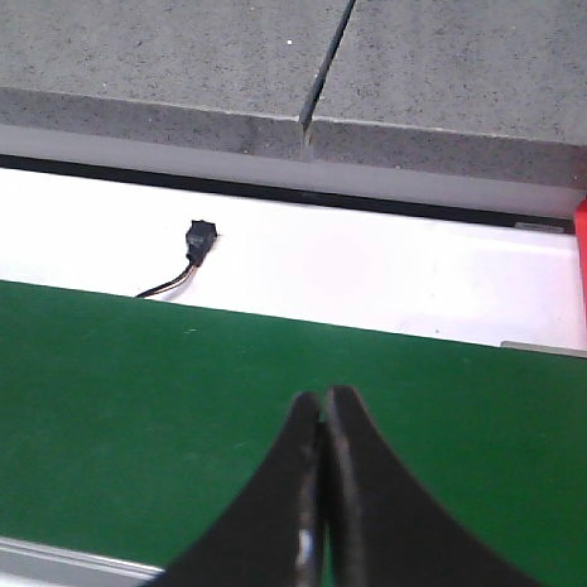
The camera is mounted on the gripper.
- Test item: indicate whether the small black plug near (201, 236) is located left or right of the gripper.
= left
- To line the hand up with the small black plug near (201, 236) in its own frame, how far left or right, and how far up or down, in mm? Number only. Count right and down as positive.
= (-102, 81)
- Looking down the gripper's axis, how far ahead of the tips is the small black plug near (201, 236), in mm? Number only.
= 385
